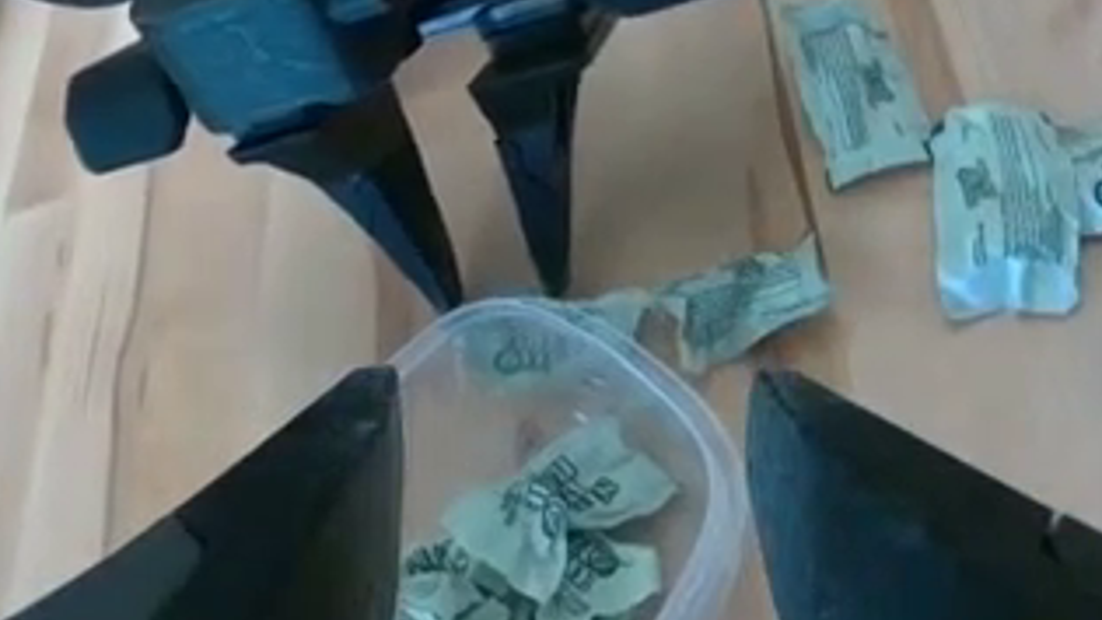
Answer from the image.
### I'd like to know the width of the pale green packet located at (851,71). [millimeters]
around 28 millimeters

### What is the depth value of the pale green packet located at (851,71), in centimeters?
around 30.5 centimeters

